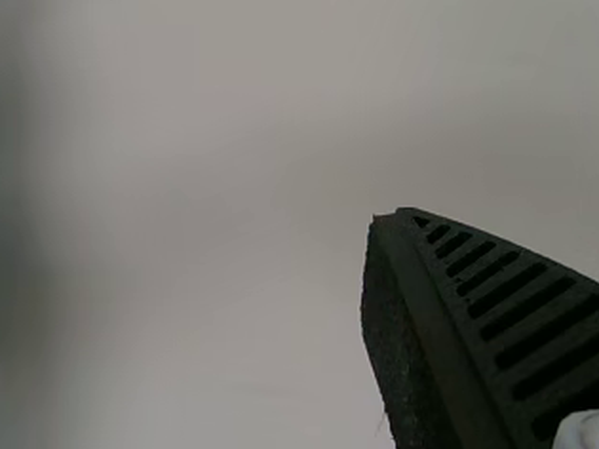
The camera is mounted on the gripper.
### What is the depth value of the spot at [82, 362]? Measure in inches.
11.3 in

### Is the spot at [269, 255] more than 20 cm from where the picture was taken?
yep

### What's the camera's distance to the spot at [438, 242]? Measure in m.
0.114 m

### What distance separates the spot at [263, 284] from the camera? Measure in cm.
30.0 cm

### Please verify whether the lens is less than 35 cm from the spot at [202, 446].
yep

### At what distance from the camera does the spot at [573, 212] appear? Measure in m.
0.315 m

